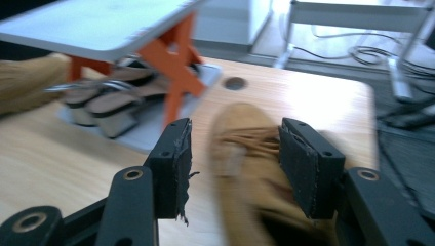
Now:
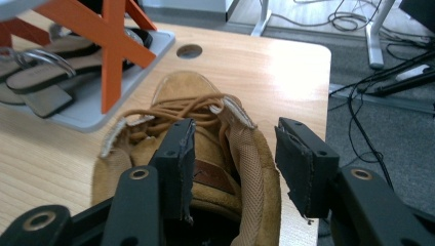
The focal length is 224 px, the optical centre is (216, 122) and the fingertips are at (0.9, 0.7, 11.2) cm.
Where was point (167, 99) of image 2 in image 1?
[235, 128]
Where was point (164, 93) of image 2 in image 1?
[229, 123]
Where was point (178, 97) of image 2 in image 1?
[243, 127]
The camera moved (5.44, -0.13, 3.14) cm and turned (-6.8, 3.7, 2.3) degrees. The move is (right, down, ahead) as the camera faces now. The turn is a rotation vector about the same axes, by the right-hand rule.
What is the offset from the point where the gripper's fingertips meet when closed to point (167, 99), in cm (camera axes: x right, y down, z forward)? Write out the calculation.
Match in image 1: (235, 128)
Lens distortion: small
Corrected for the turn = (235, 128) rotated by (6.8, -3.7, -2.3) degrees = (220, 101)
Parallax in x = 220 - 167 = 53 px
Pixels from centre = 220 - 216 = 4 px
Depth = (focal length * move right - pixels from centre * move ahead) / parallax = (224 * 5.44 - 4 * 3.14) / 53 = (1218.56 - 12.56) / 53 = 1206 / 53 = 22.8 cm
Right of the camera = (x - centre x) * depth / focal length = (167 - 216) * 22.8 / 224 = -5.0 cm
Down from the camera = (y - centre y) * depth / focal length = (99 - 122) * 22.8 / 224 = -2.3 cm
Offset = (right, down, depth) - fingertips = (-5.0, -2.3, 22.8) - (0.9, 0.7, 11.2) = (-5.9, -3.0, 11.6) cm
Is that point where the fingertips would close? no
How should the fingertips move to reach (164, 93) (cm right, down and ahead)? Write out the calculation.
Match in image 1: (229, 123)
Lens distortion: small
Corrected for the turn = (229, 123) rotated by (6.8, -3.7, -2.3) degrees = (214, 96)
Parallax in x = 214 - 164 = 50 px
Pixels from centre = 214 - 216 = -2 px
Depth = (focal length * move right - pixels from centre * move ahead) / parallax = (224 * 5.44 - (-2) * 3.14) / 50 = (1218.56 - (-6.28)) / 50 = 1224.84 / 50 = 24.5 cm
Right of the camera = (x - centre x) * depth / focal length = (164 - 216) * 24.5 / 224 = -5.7 cm
Down from the camera = (y - centre y) * depth / focal length = (93 - 122) * 24.5 / 224 = -3.2 cm
Offset = (right, down, depth) - fingertips = (-5.7, -3.2, 24.5) - (0.9, 0.7, 11.2) = (-6.6, -3.9, 13.3) cm
Is that point where the fingertips would close? no
